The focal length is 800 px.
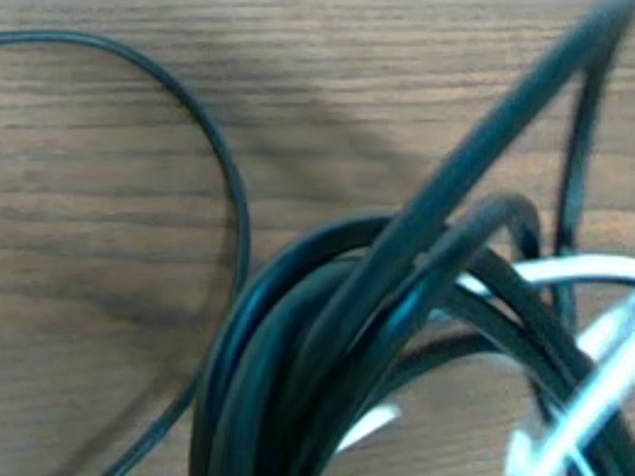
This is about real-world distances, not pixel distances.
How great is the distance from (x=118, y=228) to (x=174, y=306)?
1.31 inches

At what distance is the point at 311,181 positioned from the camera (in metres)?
0.29

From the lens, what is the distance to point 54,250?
0.843 ft

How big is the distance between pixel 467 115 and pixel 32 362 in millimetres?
188

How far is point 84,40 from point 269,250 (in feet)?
0.34

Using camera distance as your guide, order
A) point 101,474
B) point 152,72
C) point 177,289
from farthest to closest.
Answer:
point 152,72
point 177,289
point 101,474

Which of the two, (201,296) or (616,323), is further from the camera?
(616,323)

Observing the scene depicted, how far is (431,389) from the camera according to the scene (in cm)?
27.3

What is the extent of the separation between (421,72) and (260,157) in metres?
0.08

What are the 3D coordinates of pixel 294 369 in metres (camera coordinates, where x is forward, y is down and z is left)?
(0.094, 0.016, 0.003)

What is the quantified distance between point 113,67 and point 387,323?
22.2 centimetres

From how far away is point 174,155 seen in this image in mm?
281

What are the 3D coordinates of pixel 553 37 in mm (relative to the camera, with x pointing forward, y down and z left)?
(346, -84, -98)

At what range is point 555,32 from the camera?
1.140 feet

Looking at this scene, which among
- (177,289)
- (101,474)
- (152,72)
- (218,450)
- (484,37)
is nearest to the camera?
(218,450)

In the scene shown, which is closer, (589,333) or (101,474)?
(101,474)

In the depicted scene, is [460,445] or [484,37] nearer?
[460,445]

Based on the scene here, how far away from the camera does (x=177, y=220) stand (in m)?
0.27

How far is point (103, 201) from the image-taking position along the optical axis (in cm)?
26.8

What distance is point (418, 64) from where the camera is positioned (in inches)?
12.72

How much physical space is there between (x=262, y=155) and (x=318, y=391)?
205mm

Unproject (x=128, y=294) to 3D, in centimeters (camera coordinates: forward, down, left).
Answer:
(25.8, 1.9, 6.3)

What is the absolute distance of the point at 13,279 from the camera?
0.25 metres
